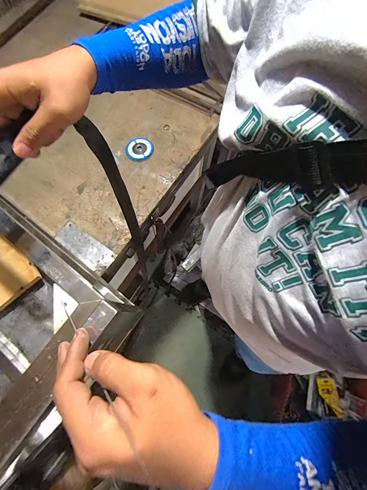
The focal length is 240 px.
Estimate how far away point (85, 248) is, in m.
0.690
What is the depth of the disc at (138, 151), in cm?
81.3
